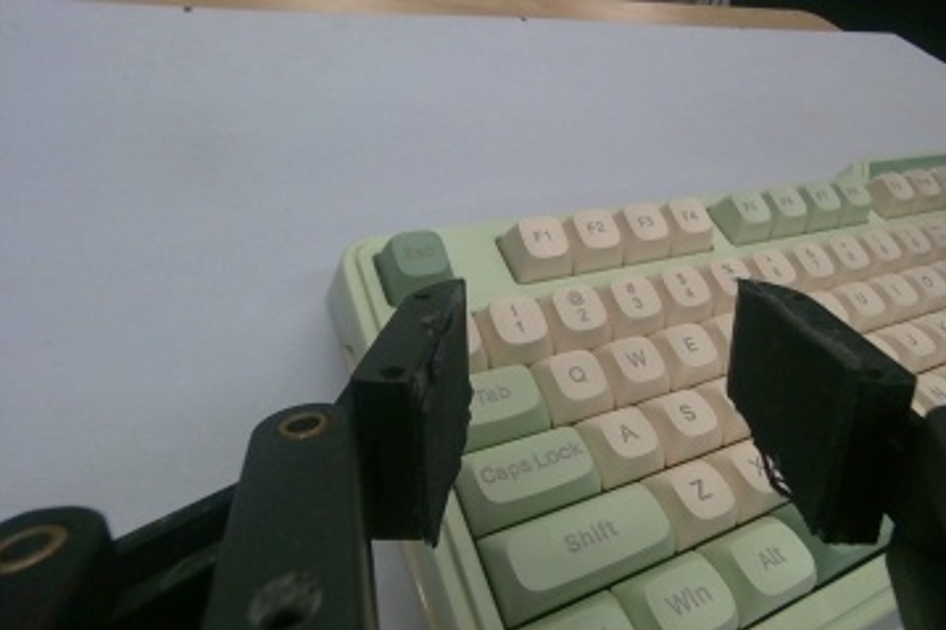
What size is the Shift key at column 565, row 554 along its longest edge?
It's about 4.0 cm long.
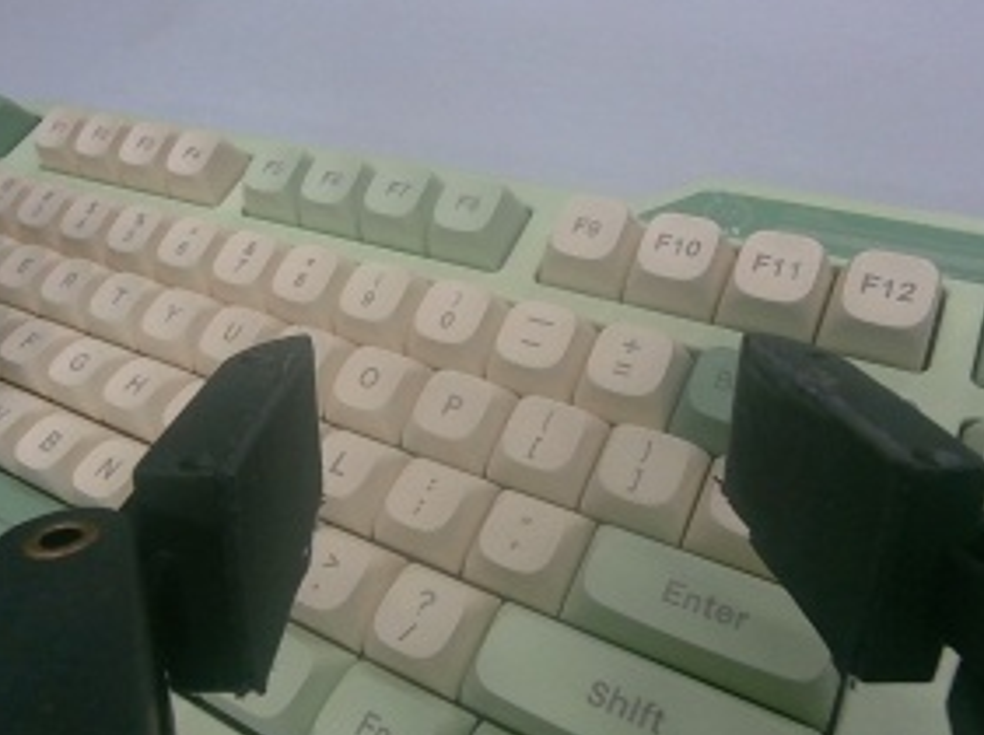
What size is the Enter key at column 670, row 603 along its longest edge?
It's about 3.8 cm long.
